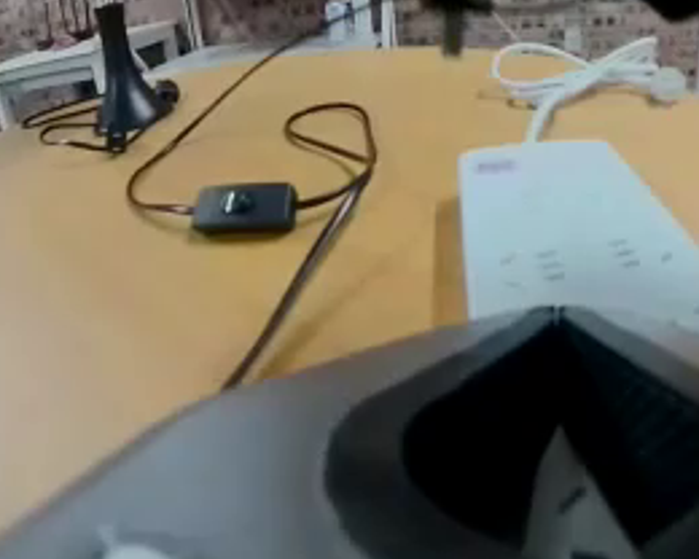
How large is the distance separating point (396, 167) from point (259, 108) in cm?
23.3

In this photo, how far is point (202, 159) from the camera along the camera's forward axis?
0.341m

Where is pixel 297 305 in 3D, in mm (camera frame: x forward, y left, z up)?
(192, 22, -11)

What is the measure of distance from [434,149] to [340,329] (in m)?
0.168

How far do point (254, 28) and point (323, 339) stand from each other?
185.1 centimetres

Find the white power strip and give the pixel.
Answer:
(590, 232)

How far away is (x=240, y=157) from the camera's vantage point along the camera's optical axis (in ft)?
1.091

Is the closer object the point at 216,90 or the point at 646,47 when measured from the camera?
the point at 646,47

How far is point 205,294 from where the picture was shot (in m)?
0.210

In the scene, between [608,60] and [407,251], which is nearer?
[407,251]

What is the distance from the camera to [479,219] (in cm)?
17.2

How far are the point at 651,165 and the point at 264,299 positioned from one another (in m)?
0.233

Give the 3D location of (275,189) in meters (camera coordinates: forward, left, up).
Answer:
(0.231, 0.041, 0.047)

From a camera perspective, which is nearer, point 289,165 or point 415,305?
point 415,305

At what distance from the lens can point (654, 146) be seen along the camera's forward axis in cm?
21.4

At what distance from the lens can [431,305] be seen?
172mm

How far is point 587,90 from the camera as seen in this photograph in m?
0.313

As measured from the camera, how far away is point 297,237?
0.230 metres
